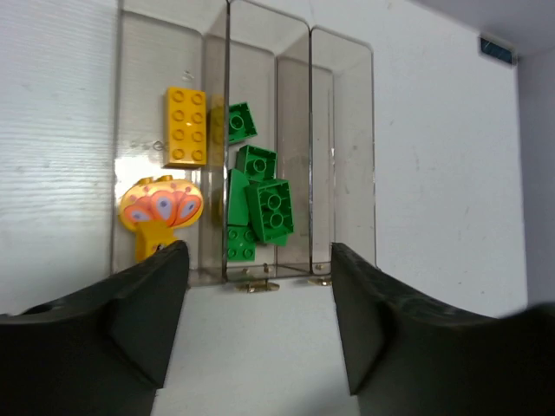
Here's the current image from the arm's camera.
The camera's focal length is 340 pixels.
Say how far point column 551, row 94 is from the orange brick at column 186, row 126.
Approx. 674 millimetres
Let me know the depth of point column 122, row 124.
Approx. 280 millimetres
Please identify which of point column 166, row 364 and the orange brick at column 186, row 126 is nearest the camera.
Point column 166, row 364
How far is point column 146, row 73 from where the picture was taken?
Approx. 291 millimetres
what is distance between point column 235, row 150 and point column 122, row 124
Approx. 102 millimetres
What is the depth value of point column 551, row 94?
Approx. 606 millimetres
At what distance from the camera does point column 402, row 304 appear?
Approx. 79 millimetres
